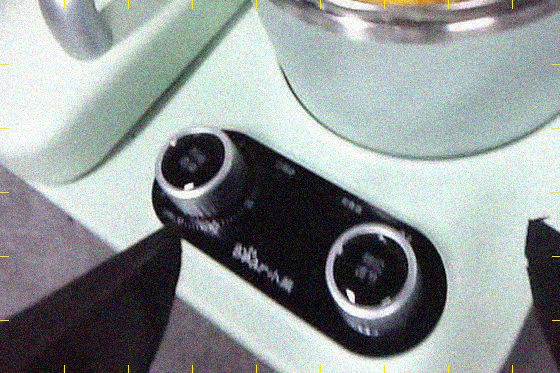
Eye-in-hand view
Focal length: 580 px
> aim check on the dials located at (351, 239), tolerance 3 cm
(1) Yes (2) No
2
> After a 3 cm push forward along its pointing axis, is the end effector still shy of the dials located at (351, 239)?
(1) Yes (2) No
1
